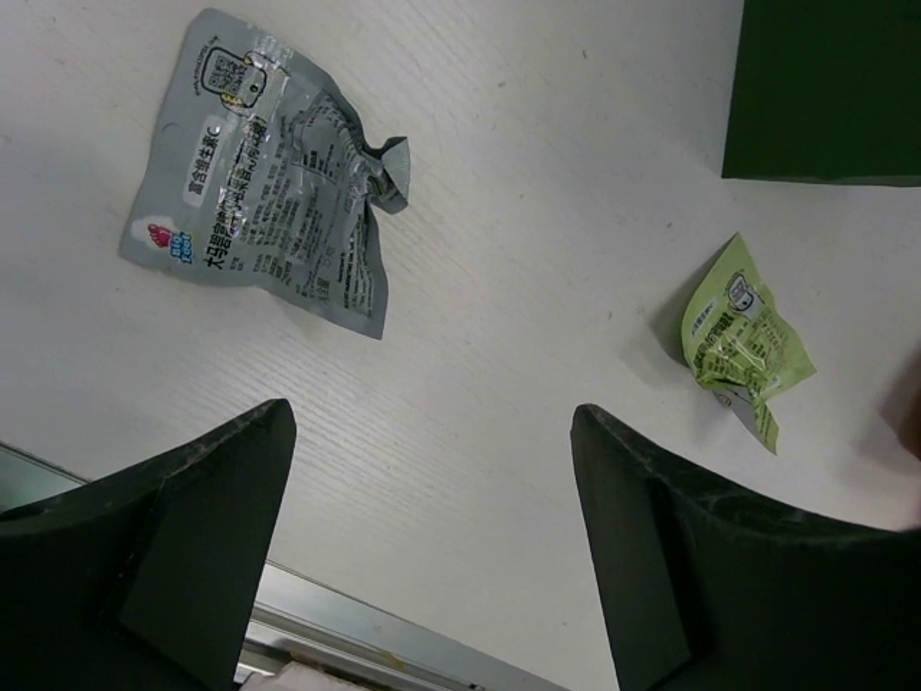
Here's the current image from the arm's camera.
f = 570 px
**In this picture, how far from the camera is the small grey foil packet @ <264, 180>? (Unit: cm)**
Approximately 20.4 centimetres.

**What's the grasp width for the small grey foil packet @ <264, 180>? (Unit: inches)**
Around 3.5 inches across.

